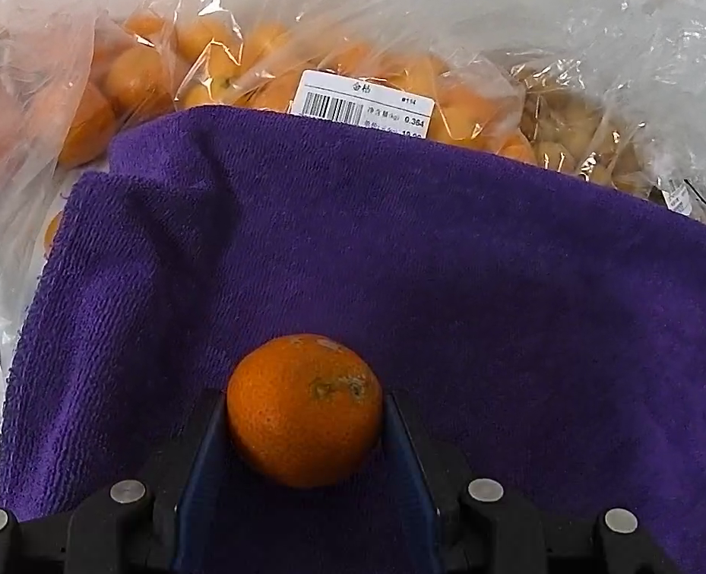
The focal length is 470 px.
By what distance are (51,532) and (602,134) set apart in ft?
0.84

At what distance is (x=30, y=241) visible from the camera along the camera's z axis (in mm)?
129

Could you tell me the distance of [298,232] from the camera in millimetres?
163

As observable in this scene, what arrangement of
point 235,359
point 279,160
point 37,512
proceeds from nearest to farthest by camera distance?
point 37,512 < point 235,359 < point 279,160

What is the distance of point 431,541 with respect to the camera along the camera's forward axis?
7.2 centimetres

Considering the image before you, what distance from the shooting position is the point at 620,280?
7.47 inches

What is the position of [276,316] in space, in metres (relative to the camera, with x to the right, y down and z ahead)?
(-0.024, 0.010, 0.148)

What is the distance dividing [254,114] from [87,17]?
108mm

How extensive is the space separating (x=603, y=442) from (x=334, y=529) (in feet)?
0.33

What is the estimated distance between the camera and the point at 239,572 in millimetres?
105

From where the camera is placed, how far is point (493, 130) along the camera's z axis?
0.19m

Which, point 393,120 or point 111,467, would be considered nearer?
point 111,467

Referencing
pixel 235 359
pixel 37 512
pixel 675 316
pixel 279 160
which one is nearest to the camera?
pixel 37 512

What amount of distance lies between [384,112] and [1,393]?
17.6 centimetres

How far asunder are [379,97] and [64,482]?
0.564 ft

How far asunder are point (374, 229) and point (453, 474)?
0.340ft

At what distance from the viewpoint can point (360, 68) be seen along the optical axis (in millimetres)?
188

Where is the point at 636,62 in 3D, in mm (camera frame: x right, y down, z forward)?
(166, -125, 209)

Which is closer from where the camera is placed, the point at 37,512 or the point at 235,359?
the point at 37,512

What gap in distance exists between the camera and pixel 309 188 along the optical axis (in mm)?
163

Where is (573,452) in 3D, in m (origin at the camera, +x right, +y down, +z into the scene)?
(0.078, 0.057, 0.142)

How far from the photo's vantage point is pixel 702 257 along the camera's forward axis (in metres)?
0.19

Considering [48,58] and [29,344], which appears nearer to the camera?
[29,344]
